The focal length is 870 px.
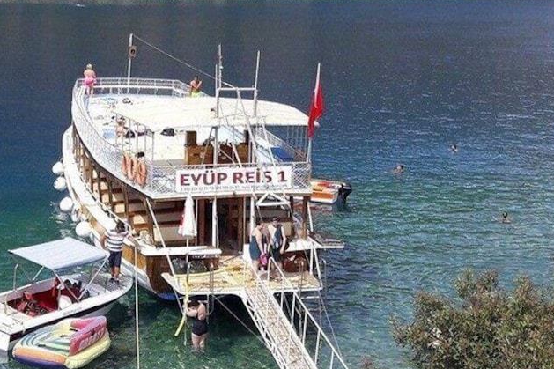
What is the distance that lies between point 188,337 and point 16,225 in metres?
14.9

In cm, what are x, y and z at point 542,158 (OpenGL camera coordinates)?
(1819, 176, -6022)

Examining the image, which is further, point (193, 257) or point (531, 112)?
point (531, 112)

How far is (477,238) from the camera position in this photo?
1705 inches

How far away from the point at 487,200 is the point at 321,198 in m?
10.1

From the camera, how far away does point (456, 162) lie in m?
58.7

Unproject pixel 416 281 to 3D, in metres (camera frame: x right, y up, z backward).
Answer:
(5.93, -4.13, -37.50)

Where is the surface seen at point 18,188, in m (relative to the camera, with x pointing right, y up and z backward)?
(-14.42, -0.25, -48.00)

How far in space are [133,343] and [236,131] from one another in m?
10.5

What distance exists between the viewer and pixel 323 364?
3002 cm

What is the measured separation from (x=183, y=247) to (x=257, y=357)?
484 cm

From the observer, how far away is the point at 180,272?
31401 millimetres

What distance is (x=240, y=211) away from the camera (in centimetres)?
3292

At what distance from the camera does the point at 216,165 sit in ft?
105

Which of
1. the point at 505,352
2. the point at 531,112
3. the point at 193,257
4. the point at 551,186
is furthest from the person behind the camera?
the point at 531,112

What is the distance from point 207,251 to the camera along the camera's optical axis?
102 feet

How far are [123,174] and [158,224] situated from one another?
102 inches

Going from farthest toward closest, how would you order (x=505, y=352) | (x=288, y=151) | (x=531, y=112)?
(x=531, y=112) → (x=288, y=151) → (x=505, y=352)

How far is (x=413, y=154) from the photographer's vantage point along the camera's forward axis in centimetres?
6013

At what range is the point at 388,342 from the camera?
31.5 metres

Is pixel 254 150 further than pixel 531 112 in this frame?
No

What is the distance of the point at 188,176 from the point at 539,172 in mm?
32483
